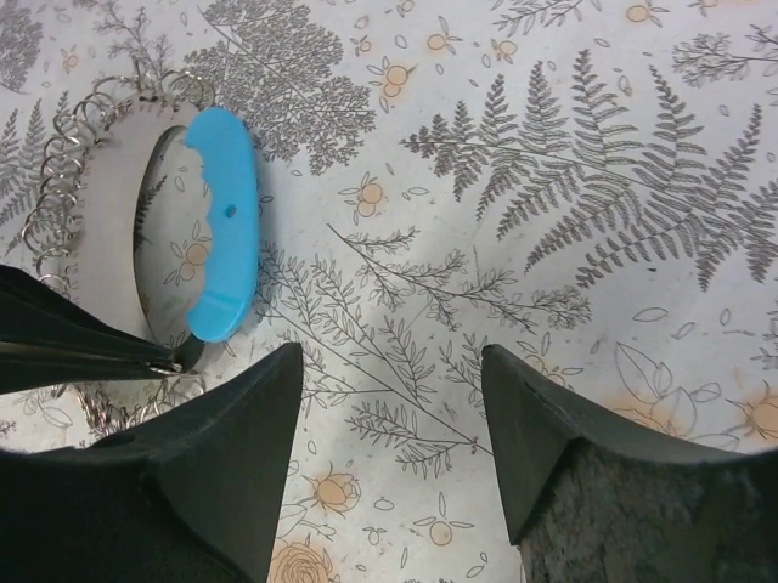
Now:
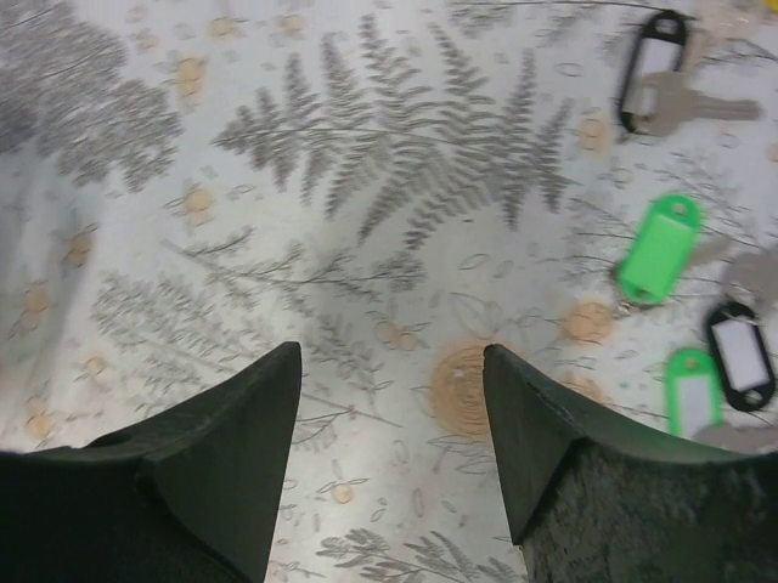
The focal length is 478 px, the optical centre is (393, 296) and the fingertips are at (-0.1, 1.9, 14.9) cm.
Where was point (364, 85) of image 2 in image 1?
[565, 115]
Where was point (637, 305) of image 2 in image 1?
out of view
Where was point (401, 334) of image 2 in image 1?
[549, 374]
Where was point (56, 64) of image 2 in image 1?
[280, 55]
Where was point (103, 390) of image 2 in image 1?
[229, 354]
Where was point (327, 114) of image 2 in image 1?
[521, 136]
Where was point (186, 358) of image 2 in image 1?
[316, 344]
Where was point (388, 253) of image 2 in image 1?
[555, 284]
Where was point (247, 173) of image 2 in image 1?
[426, 177]
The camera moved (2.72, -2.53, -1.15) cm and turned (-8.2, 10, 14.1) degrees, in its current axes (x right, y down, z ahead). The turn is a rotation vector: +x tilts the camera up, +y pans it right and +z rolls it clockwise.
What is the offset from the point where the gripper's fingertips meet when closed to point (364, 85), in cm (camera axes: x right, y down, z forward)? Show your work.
Match in image 1: (565, 115)
Lens distortion: small
With the camera's turn undone = (565, 115) rotated by (8.2, -10, -14.1) degrees = (427, 13)
Disparity in y = 13 - 85 = -72 px
Pixels from centre = 13 - 296 = -283 px
Depth = (focal length * move down - pixels from centre * move ahead) / disparity = (478 * (-2.53) - (-283) * (-1.15)) / (-72) = (-1209.34 - 325.45) / (-72) = -1534.79 / (-72) = 21.3 cm
Right of the camera ~ -1.3 cm
Down from the camera ~ -9.6 cm
Offset = (right, down, depth) - fingertips = (-1.3, -9.6, 21.3) - (-0.1, 1.9, 14.9) = (-1.2, -11.5, 6.4) cm
Between the fingers? no
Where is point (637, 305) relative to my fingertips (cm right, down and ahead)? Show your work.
Match in image 1: out of view, so can't triangulate
Estimated depth ~ 20.2 cm
Right of the camera = (x - centre x) * depth / focal length = (637 - 393) * 20.2 / 478 = 10.3 cm
Down from the camera = (y - centre y) * depth / focal length = (305 - 296) * 20.2 / 478 = 0.4 cm
Offset = (right, down, depth) - fingertips = (10.3, 0.4, 20.2) - (-0.1, 1.9, 14.9) = (10.4, -1.5, 5.3) cm
Between the fingers? no
